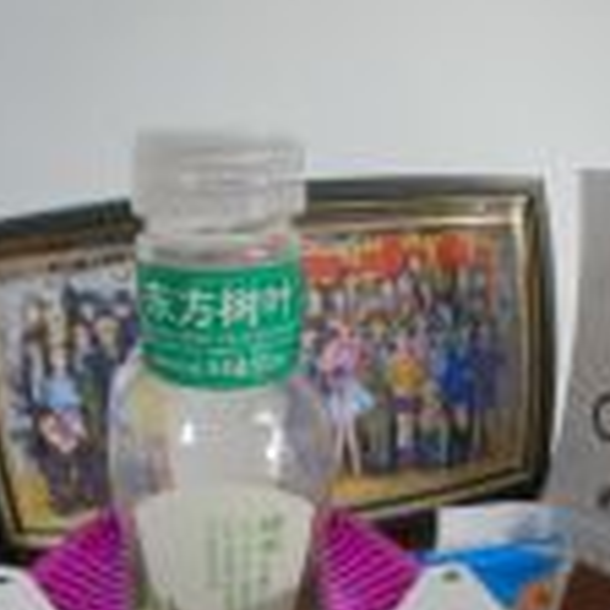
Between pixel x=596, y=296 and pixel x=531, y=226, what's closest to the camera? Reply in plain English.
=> Pretty sure it's pixel x=596, y=296.
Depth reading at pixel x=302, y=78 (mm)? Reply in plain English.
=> 448mm.
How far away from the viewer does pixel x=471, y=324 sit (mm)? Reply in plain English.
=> Approximately 455mm.
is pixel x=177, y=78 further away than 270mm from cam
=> Yep.
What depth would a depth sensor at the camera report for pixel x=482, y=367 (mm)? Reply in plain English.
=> It's 458mm away.
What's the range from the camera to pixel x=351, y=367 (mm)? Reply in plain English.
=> Maybe 430mm.
